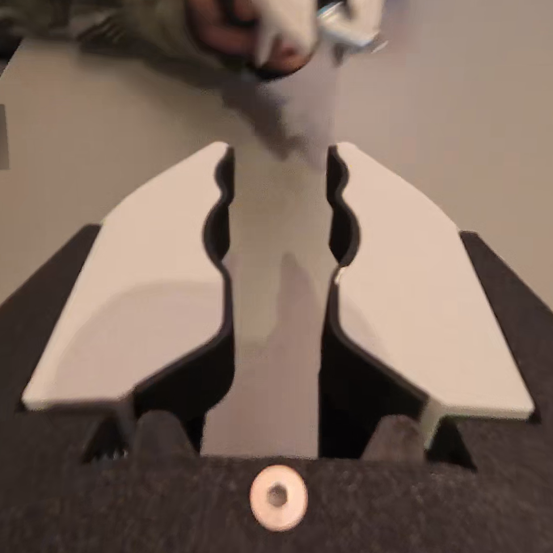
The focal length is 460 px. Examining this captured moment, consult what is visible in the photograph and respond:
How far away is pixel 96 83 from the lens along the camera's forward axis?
356mm

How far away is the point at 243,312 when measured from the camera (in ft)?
0.930

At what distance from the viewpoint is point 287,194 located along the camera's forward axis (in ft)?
1.042

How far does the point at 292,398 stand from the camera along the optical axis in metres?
0.266

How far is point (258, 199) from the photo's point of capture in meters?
0.316

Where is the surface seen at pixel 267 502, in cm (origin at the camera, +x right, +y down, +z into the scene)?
(-0.1, 2.4, 5.8)

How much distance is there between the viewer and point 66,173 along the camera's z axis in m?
0.320

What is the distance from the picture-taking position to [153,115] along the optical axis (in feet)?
1.129

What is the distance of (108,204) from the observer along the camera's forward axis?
0.310 meters

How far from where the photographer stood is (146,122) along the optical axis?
1.117 ft
